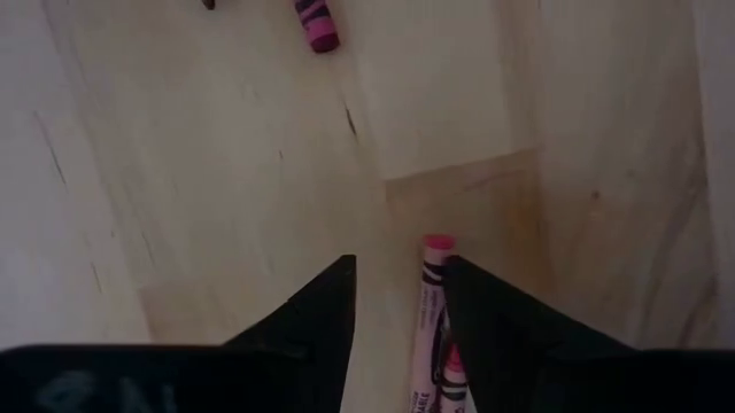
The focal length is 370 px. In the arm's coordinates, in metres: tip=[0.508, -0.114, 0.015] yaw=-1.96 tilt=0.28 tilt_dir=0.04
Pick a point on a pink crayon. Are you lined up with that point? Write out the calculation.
Pink crayon: pixel (438, 242)
Spot straight below the gripper: (405, 267)
Offset right in the picture: about 0.010 m
Offset up in the picture: about 0.008 m
Picture right, in the arm's axes = (cos(yaw), sin(yaw)) = (cos(-1.96), sin(-1.96)) = (-0.379, -0.925)
Picture up, in the arm's axes = (-sin(yaw), cos(yaw)) = (0.925, -0.379)
Move = offset right * picture right + offset up * picture up = 0.010 * (-0.379, -0.925) + 0.008 * (0.925, -0.379) = (0.004, -0.012) m
Goal = tip + move = (0.508, -0.114) + (0.004, -0.012) = (0.512, -0.126) m
Length of the move = sqrt(0.004^2 + (-0.012)^2) = 0.013 m
Lined up (within 0.02 m)? 0.013 < 0.02, so yes
